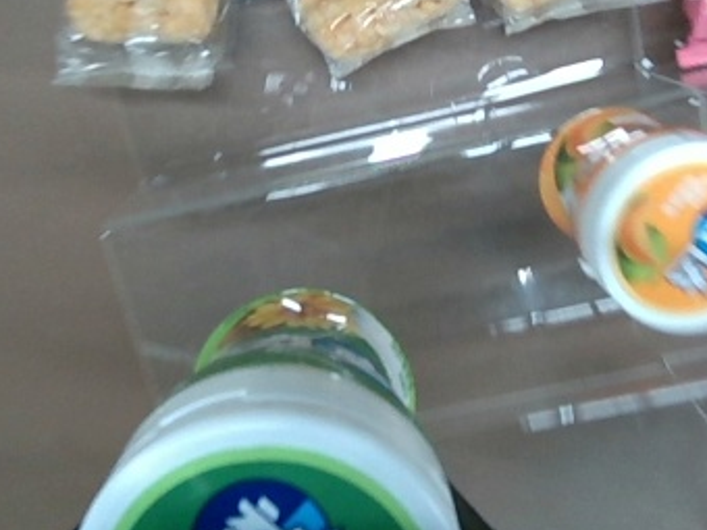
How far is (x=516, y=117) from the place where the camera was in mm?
378

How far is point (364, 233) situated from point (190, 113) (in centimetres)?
10.3

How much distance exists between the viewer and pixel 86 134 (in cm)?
38.6

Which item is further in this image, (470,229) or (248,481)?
(470,229)

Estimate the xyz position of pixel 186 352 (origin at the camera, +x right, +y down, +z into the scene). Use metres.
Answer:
(-0.086, 0.045, 0.417)

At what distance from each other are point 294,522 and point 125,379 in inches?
13.27

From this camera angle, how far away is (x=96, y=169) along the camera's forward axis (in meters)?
0.390

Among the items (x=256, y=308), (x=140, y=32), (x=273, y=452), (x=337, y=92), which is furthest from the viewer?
(x=337, y=92)

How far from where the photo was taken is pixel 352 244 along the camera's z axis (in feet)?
1.308

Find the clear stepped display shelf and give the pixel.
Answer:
(362,208)

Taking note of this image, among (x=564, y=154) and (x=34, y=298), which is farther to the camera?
(x=34, y=298)

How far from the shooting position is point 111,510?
10.6 cm

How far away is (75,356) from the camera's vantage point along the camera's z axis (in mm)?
420

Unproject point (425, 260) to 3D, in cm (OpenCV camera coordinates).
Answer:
(3.6, -0.3, 40.0)

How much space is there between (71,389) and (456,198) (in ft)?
0.734

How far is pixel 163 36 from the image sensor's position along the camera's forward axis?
0.314 meters

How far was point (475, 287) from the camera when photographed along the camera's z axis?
15.90 inches

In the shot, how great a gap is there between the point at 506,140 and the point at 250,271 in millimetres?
141
